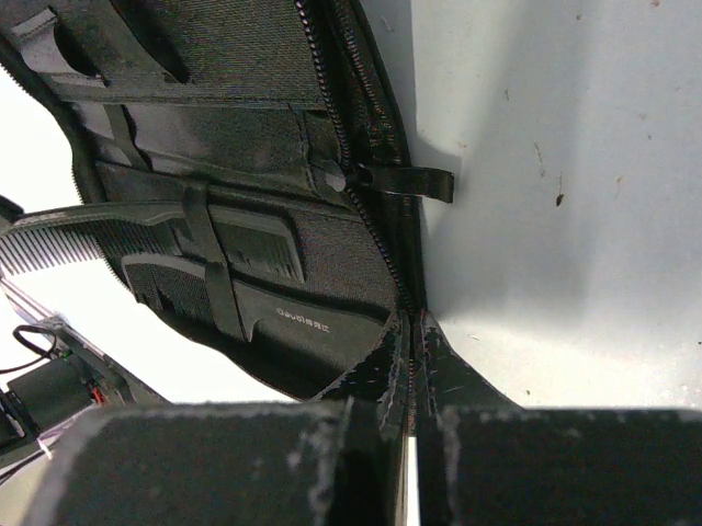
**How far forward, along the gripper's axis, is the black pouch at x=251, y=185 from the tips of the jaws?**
0.047 m

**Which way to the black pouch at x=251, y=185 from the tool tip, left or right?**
left

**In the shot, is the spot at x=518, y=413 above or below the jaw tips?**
below

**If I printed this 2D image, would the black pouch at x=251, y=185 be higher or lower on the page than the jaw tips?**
higher

